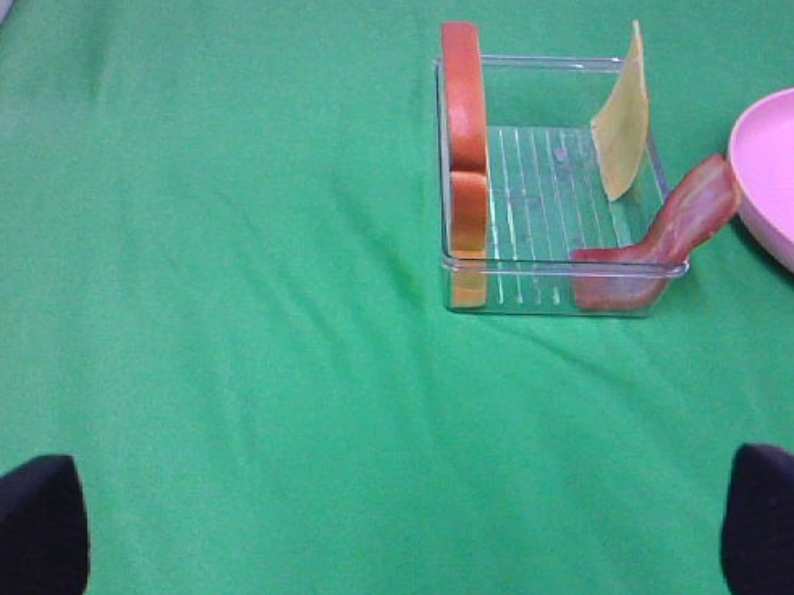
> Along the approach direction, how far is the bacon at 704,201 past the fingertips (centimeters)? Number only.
30.3
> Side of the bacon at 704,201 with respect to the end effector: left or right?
right
